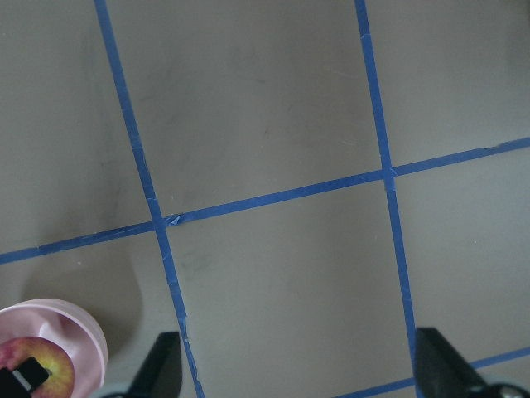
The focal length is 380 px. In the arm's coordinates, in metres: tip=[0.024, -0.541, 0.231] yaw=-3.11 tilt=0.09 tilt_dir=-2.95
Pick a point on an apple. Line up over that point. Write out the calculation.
Apple: pixel (19, 348)
Going straight down, the gripper lands at: (261, 237)
Offset right in the picture: about -0.214 m
Offset up in the picture: about -0.078 m
Picture right, in the arm's axes = (cos(yaw), sin(yaw)) = (cos(-3.11), sin(-3.11)) = (-1.000, -0.032)
Picture up, in the arm's axes = (-sin(yaw), cos(yaw)) = (0.032, -1.000)
Move = offset right * picture right + offset up * picture up = -0.214 * (-1.000, -0.032) + (-0.078) * (0.032, -1.000) = (0.212, 0.085) m
Target = tip + move = (0.024, -0.541) + (0.212, 0.085) = (0.236, -0.456) m
Distance to move = sqrt(0.212^2 + 0.085^2) = 0.228 m
Already lined up (within 0.02 m)? 0.228 >= 0.02, so no
